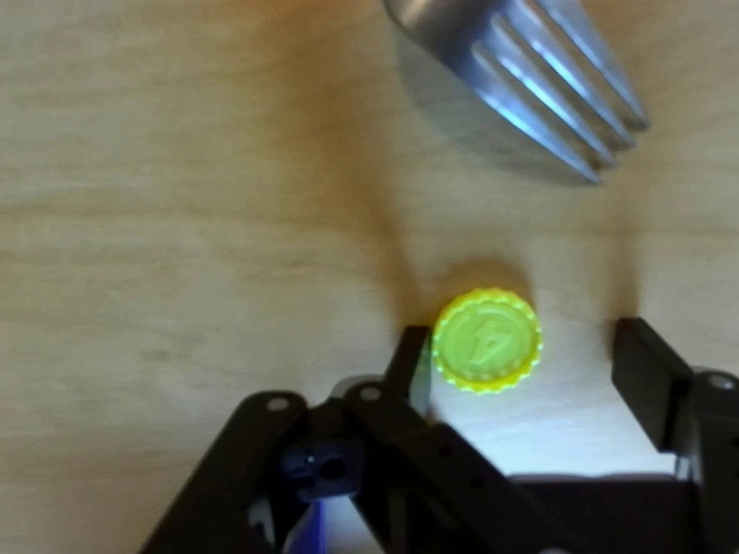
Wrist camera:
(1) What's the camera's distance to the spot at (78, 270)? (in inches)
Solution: 6.1 in, roughly.
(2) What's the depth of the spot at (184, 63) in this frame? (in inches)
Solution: 5.3 in or so.
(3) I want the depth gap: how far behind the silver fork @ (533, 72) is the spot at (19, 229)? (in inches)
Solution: About 1.2 in further away.
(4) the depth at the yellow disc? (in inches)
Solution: It's 6.1 in away.
